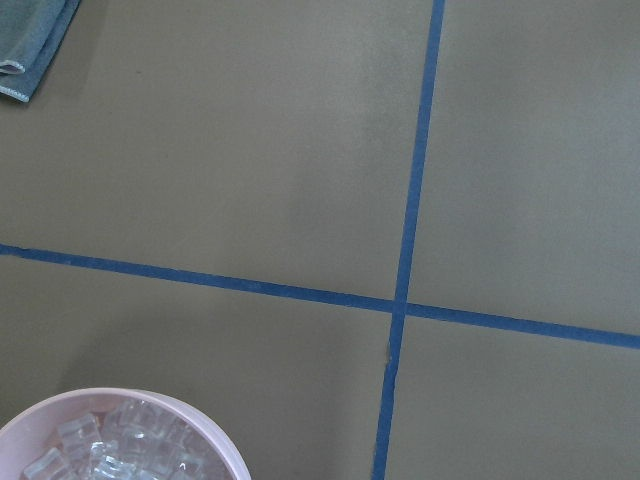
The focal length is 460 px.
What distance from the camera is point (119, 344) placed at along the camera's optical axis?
1.288ft

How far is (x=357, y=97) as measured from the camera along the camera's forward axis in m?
0.403

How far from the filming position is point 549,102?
38.6 cm

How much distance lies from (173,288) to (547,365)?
0.309 m

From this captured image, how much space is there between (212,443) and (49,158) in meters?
0.306

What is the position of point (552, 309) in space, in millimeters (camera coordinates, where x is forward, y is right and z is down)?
(363, 181, 56)

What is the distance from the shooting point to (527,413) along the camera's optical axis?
35.4 cm

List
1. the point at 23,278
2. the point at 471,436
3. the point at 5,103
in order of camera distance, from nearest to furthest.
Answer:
the point at 471,436 < the point at 23,278 < the point at 5,103

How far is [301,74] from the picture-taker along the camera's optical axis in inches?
16.20

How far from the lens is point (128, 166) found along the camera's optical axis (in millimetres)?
415

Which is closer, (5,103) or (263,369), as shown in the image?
(263,369)

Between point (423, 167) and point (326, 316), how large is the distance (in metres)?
0.148

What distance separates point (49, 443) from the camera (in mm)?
338

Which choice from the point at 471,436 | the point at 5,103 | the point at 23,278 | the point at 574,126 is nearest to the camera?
the point at 471,436

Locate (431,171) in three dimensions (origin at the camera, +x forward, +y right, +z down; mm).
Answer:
(387, 92, -56)

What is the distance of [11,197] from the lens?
0.423 meters

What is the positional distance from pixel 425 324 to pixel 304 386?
109mm

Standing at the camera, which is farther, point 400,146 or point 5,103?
point 5,103

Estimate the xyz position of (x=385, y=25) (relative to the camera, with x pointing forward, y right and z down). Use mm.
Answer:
(410, 57, -189)

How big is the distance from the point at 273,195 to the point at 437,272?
152mm

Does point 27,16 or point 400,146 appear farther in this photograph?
point 27,16

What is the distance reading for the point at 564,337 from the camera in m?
0.359

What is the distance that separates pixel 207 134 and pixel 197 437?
249 mm
